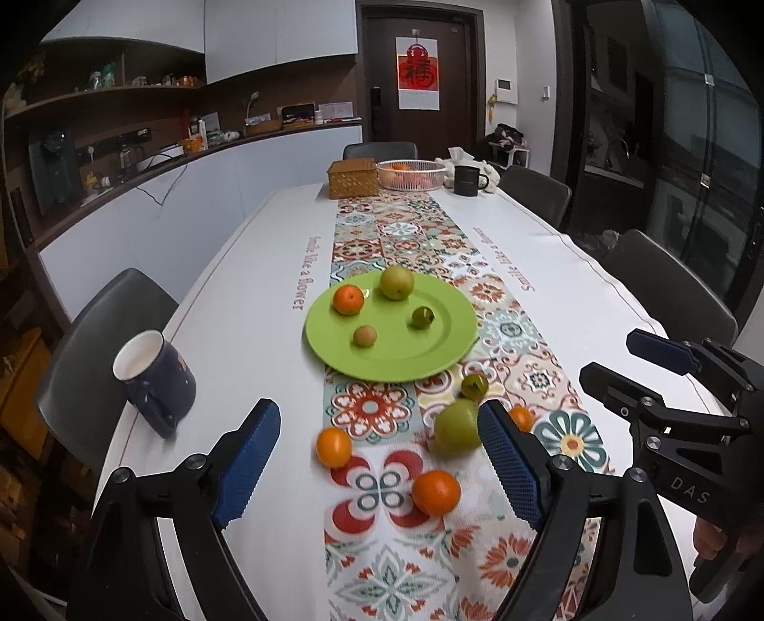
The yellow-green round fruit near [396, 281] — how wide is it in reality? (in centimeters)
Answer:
Something like 4.8 cm.
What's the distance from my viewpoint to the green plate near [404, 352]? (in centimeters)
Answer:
34.7 cm.
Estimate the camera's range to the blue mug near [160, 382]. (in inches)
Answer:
Maybe 9.6 in.
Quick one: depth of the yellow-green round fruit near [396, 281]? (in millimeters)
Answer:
It's 400 mm away.
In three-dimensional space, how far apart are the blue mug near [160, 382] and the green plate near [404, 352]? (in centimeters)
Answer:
Looks like 28.2 cm.
